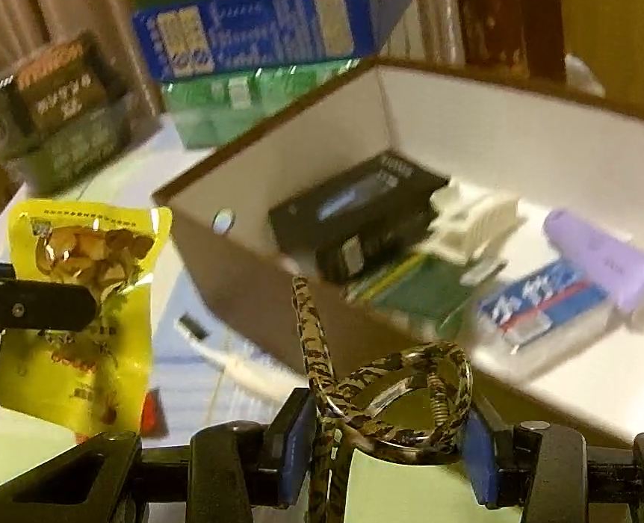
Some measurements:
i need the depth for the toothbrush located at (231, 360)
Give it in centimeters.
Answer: 40.0 cm
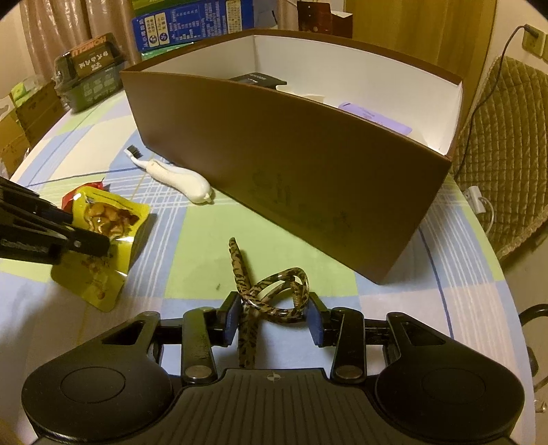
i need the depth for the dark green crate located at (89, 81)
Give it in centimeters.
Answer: 42.0 cm
